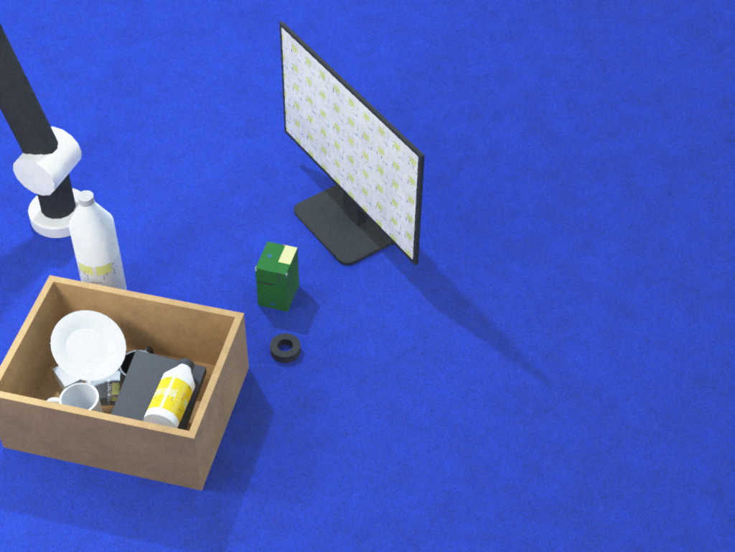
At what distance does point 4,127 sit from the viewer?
3.120m

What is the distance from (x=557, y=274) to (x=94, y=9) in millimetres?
1453

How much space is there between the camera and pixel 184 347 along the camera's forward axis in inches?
103.47

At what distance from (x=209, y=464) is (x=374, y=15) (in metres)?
1.441

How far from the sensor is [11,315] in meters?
2.732

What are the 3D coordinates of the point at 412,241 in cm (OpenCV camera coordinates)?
(9.2, -7.1, 268.0)

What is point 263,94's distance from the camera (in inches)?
126.43

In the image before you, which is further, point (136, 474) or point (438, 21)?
point (438, 21)

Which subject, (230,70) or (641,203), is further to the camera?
(230,70)

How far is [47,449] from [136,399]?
20.0cm

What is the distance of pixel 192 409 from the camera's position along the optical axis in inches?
96.72

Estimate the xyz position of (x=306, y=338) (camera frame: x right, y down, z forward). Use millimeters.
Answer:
(-125, 130, 2700)

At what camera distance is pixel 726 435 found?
8.372 ft

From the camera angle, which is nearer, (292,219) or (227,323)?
(227,323)

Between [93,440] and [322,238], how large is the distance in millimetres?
725

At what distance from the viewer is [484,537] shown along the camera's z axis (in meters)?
2.394

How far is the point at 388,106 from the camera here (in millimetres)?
3188
